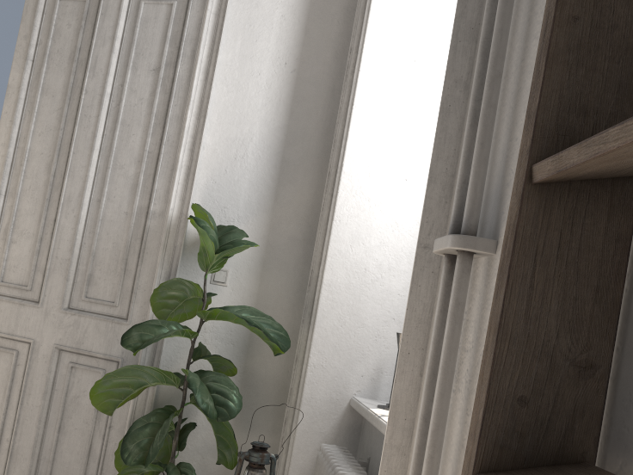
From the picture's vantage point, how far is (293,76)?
11.8 ft

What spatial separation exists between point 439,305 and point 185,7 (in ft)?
9.66

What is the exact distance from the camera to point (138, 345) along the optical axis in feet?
9.53

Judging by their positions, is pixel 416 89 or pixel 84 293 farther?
pixel 84 293

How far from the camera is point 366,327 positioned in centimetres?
316

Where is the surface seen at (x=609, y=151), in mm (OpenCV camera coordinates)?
(191, -56, 503)

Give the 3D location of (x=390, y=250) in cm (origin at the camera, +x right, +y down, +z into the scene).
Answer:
(31, 6, 320)

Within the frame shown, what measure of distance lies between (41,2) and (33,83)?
0.42 m

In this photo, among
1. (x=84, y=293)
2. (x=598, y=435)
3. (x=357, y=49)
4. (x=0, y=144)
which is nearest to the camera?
(x=598, y=435)

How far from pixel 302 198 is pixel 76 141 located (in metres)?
1.14

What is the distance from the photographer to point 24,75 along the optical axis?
3848 millimetres

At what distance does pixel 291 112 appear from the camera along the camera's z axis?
3.59 meters

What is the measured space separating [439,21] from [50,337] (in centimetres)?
228

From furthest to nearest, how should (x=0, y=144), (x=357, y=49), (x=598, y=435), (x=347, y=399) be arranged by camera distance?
1. (x=0, y=144)
2. (x=357, y=49)
3. (x=347, y=399)
4. (x=598, y=435)

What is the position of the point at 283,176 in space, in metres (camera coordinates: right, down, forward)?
(-0.15, -0.28, 3.55)

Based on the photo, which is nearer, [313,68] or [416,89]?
[416,89]

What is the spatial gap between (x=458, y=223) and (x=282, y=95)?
2600mm

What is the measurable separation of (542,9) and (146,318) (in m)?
2.72

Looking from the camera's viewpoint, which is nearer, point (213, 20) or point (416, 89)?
point (416, 89)

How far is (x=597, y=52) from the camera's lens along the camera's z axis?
2.12ft

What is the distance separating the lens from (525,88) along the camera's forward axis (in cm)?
102

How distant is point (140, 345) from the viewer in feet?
9.54

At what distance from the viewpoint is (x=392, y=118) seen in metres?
3.26
